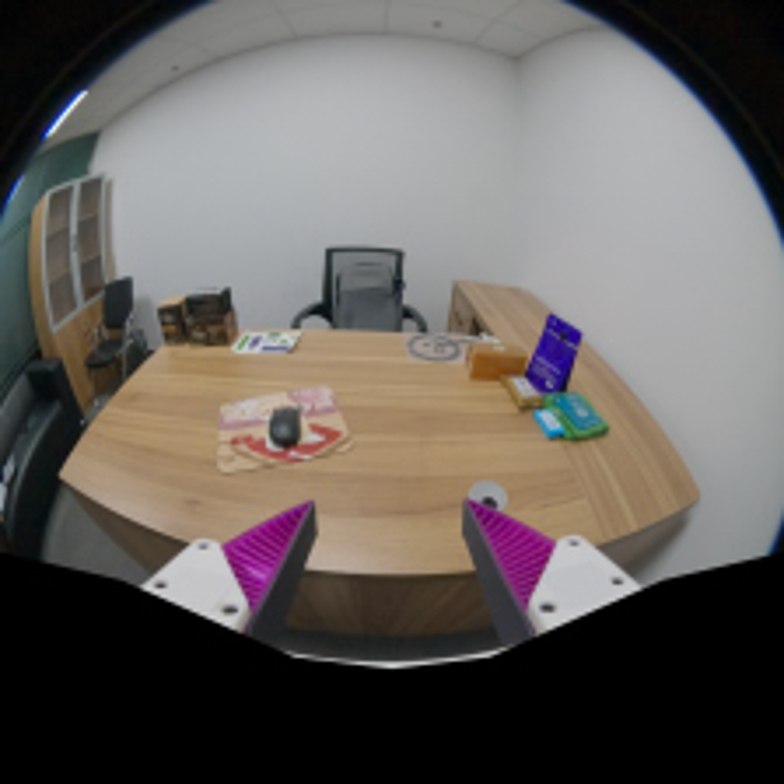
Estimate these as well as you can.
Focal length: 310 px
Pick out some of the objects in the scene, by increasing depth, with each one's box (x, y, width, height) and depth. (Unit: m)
- black computer mouse: [270, 406, 31, 42], 0.530 m
- green packet: [542, 392, 67, 49], 0.610 m
- cardboard box: [466, 343, 62, 39], 0.748 m
- cardboard box: [158, 298, 31, 45], 0.760 m
- cardboard box: [186, 308, 52, 38], 0.800 m
- white paper booklet: [231, 332, 70, 22], 0.871 m
- black chair: [290, 248, 137, 84], 1.449 m

